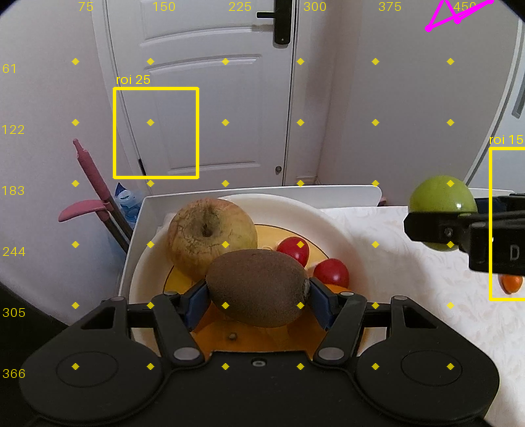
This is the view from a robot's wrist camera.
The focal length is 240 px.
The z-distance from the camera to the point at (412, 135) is 52.1 cm.
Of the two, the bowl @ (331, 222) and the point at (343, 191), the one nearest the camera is the bowl @ (331, 222).
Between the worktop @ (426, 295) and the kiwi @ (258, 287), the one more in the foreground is the kiwi.
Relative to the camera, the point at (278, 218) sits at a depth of 24.6 cm.
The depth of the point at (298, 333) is 14.3 cm.
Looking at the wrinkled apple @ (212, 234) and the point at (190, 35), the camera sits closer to the wrinkled apple @ (212, 234).
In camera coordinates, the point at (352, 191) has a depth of 26.1 cm.
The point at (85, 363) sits 4.7 cm from the camera.
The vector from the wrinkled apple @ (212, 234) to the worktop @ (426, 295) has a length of 22.0 cm.
